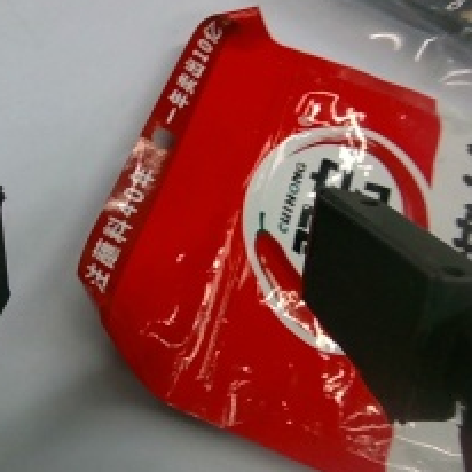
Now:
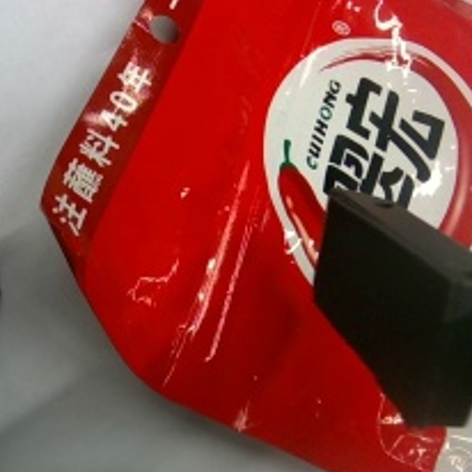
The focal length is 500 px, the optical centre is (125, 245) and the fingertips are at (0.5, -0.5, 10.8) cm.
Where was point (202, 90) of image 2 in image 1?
[194, 180]
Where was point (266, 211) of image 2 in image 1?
[244, 268]
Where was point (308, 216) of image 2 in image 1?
[279, 270]
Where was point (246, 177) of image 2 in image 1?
[229, 244]
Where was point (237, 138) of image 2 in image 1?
[221, 214]
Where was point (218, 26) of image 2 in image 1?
[205, 130]
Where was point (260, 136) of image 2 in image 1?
[239, 211]
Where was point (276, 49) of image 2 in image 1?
[252, 142]
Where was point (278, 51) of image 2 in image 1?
[254, 144]
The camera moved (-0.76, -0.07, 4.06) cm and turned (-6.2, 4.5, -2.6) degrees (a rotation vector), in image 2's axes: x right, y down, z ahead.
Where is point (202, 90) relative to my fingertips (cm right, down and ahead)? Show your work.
Same point in image 1: (194, 180)
Lens distortion: small
Without the rotation = (194, 180) rotated by (6.2, -4.5, 2.6) degrees = (159, 127)
Parallax in x = 159 - 202 = -43 px
Pixels from centre = 159 - 125 = 34 px
Depth = (focal length * move right - pixels from centre * move ahead) / parallax = (500 * (-0.76) - 34 * 4.06) / (-43) = (-380 - 138.04) / (-43) = -518.04 / (-43) = 12.0 cm
Right of the camera = (x - centre x) * depth / focal length = (202 - 125) * 12.0 / 500 = 1.8 cm
Down from the camera = (y - centre y) * depth / focal length = (90 - 245) * 12.0 / 500 = -3.7 cm
From the fingertips = (right, down, depth) - fingertips = (1.8, -3.7, 12.0) - (0.5, -0.5, 10.8) = (1.3, -3.2, 1.2) cm
Would closing now pinch that exact spot? no
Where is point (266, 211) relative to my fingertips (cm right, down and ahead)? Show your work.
Same point in image 1: (244, 268)
Lens distortion: small
Without the rotation = (244, 268) rotated by (6.2, -4.5, 2.6) degrees = (203, 218)
Parallax in x = 203 - 266 = -63 px
Pixels from centre = 203 - 125 = 78 px
Depth = (focal length * move right - pixels from centre * move ahead) / parallax = (500 * (-0.76) - 78 * 4.06) / (-63) = (-380 - 316.68) / (-63) = -696.68 / (-63) = 11.1 cm
Right of the camera = (x - centre x) * depth / focal length = (266 - 125) * 11.1 / 500 = 3.1 cm
Down from the camera = (y - centre y) * depth / focal length = (211 - 245) * 11.1 / 500 = -0.8 cm
From the fingertips = (right, down, depth) - fingertips = (3.1, -0.8, 11.1) - (0.5, -0.5, 10.8) = (2.6, -0.3, 0.3) cm
Would closing now pinch that exact spot? maybe
